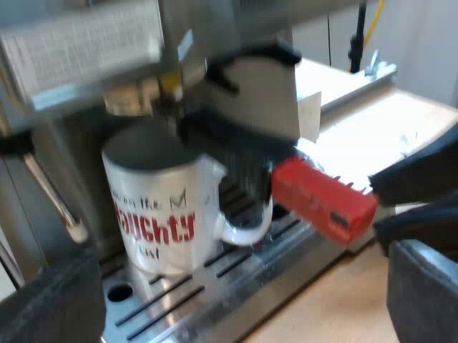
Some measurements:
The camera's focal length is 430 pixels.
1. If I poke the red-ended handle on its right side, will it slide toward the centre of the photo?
yes
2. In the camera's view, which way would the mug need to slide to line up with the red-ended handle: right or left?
right
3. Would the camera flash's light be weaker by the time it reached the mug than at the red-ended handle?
yes
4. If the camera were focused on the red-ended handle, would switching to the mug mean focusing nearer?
no
